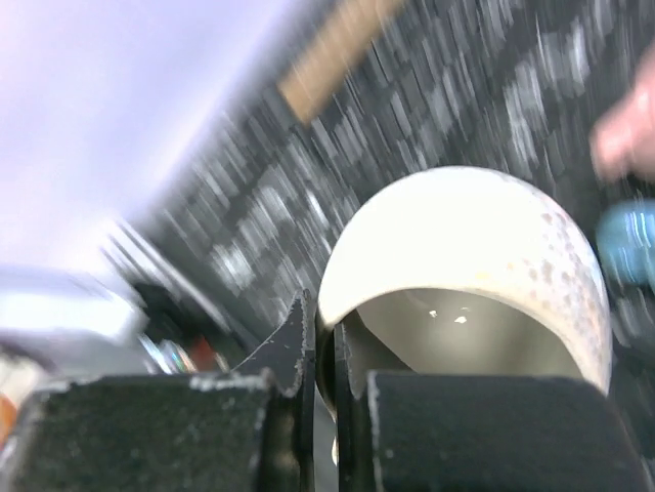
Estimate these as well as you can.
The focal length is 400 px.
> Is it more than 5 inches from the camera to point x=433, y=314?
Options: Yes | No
Yes
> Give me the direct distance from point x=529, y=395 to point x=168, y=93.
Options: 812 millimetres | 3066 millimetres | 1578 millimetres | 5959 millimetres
812 millimetres
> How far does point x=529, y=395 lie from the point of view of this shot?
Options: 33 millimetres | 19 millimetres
33 millimetres
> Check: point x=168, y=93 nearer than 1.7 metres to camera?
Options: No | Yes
Yes
